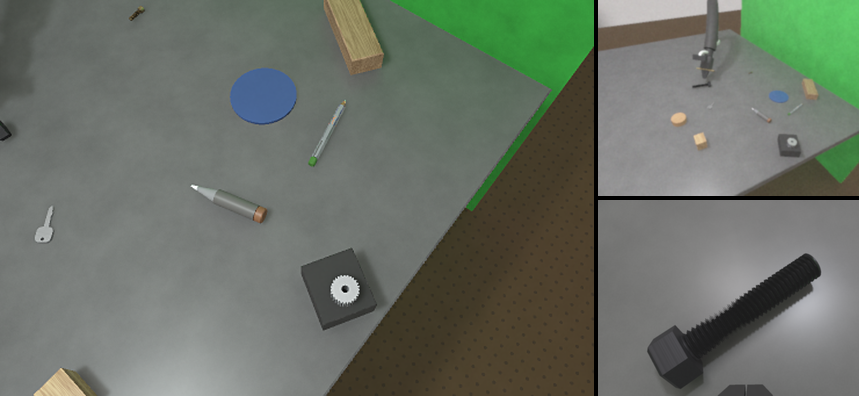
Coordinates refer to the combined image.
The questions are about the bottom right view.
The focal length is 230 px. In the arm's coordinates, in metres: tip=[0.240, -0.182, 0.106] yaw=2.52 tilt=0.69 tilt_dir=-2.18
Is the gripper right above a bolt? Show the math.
Bolt: at (691, 346)
Spot straight below the gripper: (751, 386)
Gap right in the picture ~ -0.027 m
Gap up in the picture ~ 0.017 m
Picture right, in the arm's axes = (cos(yaw), sin(yaw)) = (cos(2.52), sin(2.52)) = (-0.813, 0.582)
Picture up, in the arm's axes = (-sin(yaw), cos(yaw)) = (-0.582, -0.813)
Move = gap right * picture right + gap up * picture up = -0.027 * (-0.813, 0.582) + 0.017 * (-0.582, -0.813) = (0.012, -0.030) m
New position = tip + move = (0.240, -0.182) + (0.012, -0.030) = (0.252, -0.212) m
Length of the move = sqrt(0.012**2 + (-0.030)**2) = 0.032 m
Lined up (within 0.02 m)? 0.032 >= 0.02, so no
